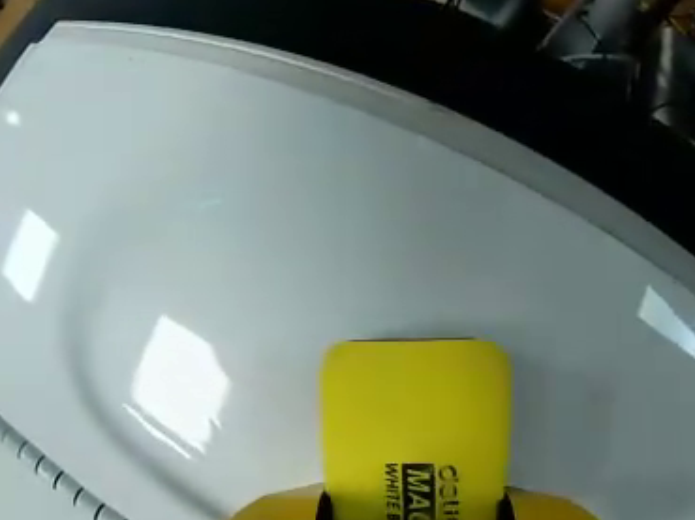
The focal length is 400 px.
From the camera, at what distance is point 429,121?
0.147 meters

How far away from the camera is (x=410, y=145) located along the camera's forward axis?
0.476 feet

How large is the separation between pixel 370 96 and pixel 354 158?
3.0 cm

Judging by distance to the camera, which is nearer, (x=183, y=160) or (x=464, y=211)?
(x=464, y=211)

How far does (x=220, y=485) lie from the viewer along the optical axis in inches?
4.85

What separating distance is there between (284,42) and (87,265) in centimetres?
13.3

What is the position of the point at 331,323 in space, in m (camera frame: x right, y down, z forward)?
(-0.006, 0.021, 0.132)

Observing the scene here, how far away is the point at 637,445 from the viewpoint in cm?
10.7

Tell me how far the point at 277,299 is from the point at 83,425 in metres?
0.109

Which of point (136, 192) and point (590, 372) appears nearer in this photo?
point (590, 372)

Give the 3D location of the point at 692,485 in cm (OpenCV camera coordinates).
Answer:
(14.2, 9.0, 9.7)

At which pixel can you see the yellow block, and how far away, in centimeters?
[416,490], 8.1 centimeters

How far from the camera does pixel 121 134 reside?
0.548 feet

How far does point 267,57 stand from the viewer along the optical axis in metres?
0.165

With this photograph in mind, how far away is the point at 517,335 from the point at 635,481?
0.079 m

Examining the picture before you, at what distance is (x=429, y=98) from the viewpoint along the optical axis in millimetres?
150

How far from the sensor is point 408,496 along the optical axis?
8.1cm

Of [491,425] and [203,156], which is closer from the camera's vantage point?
[491,425]
